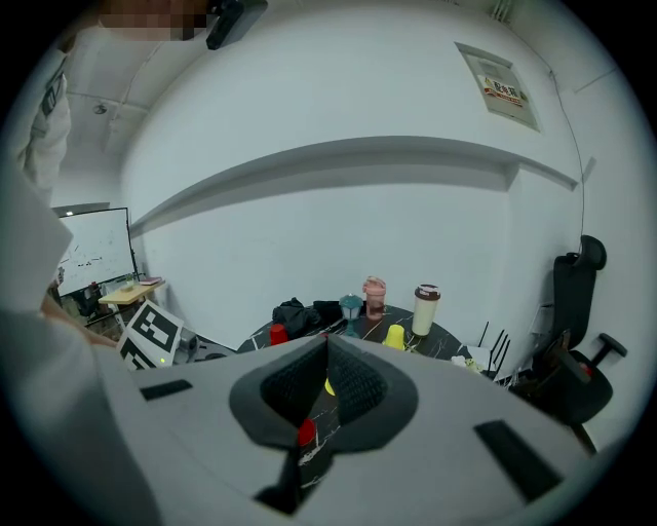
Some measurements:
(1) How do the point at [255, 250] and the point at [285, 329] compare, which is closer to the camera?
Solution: The point at [285, 329]
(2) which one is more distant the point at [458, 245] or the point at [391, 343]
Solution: The point at [458, 245]
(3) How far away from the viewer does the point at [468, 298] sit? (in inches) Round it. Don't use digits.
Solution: Twenty-six inches
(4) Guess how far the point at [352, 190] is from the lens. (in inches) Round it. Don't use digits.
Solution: Twenty-eight inches
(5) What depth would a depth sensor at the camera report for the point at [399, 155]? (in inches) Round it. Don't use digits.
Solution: Twenty-five inches
